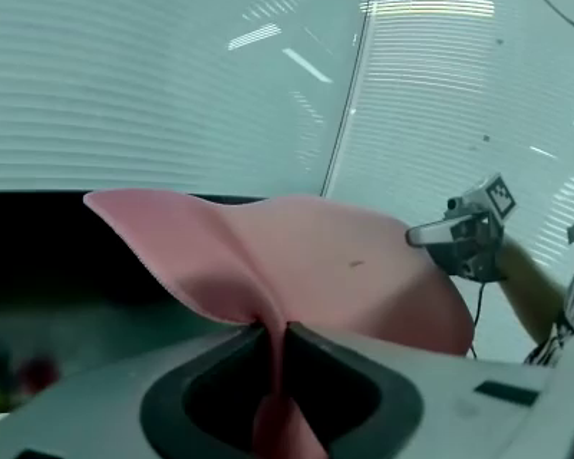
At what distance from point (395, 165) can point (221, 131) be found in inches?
22.57

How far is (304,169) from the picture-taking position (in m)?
0.729

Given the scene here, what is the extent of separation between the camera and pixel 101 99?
24.8 cm

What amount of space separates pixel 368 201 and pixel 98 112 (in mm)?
799

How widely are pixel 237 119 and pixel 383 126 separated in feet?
1.732

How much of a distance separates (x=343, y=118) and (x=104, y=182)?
31.40 inches

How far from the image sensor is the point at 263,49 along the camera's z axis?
1.395ft

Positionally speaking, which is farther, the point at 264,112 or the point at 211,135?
the point at 264,112

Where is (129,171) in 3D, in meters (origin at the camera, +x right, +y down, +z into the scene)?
(-0.293, -0.108, 0.337)

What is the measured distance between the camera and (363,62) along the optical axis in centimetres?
69.6

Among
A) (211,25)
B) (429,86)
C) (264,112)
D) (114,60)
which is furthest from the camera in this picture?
(429,86)

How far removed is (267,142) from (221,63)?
0.767ft

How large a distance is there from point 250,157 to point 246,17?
1.111 ft

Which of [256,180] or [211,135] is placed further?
[256,180]

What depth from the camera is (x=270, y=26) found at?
407 mm

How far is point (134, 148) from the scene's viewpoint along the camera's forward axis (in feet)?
1.069

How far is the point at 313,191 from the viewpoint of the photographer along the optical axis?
818mm

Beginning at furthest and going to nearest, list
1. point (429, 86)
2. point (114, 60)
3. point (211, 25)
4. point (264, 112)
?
point (429, 86) > point (264, 112) > point (211, 25) > point (114, 60)

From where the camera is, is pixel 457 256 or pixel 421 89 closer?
pixel 457 256

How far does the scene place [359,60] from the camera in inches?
27.49

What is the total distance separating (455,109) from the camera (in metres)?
0.543

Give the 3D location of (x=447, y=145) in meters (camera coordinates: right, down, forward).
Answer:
(0.509, -0.257, 0.579)

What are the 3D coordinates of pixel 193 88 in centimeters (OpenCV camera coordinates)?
(-18.4, -28.3, 35.8)
